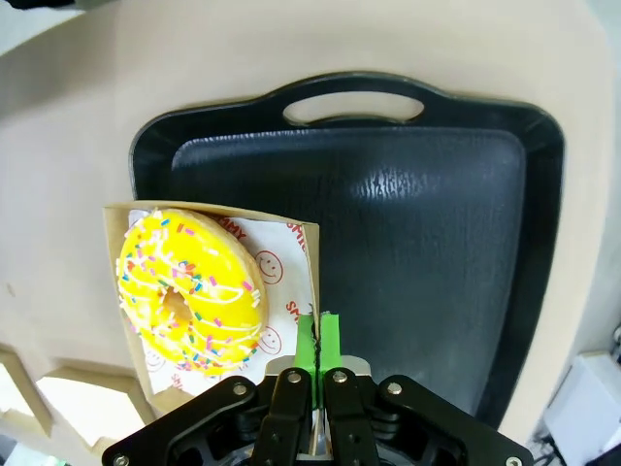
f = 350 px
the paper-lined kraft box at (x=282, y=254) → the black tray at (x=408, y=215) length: 11.4 cm
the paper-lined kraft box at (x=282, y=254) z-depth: 15.4 cm
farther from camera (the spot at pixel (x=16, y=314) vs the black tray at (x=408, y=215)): The spot at pixel (x=16, y=314)
